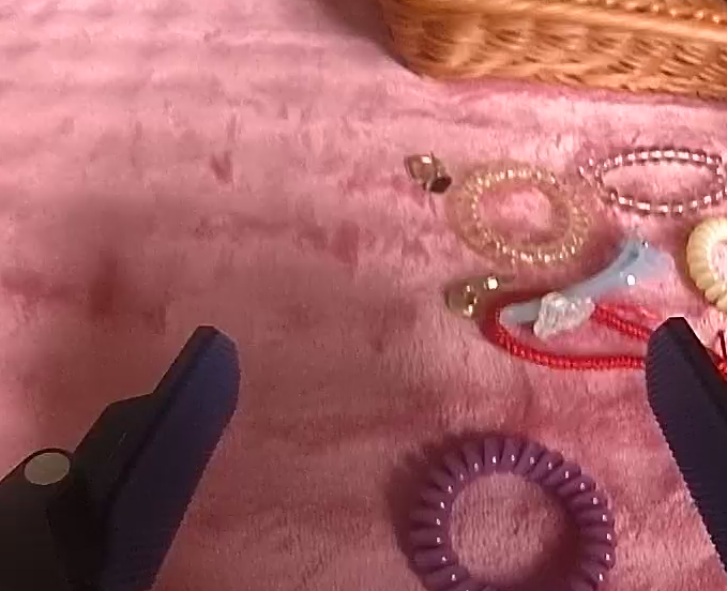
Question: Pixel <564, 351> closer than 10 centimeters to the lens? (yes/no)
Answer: No.

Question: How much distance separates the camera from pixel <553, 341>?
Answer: Roughly 20.0 centimeters.

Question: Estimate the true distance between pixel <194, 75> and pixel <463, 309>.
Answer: Roughly 16.1 centimeters.

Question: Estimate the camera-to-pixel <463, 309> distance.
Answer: Roughly 20.6 centimeters.

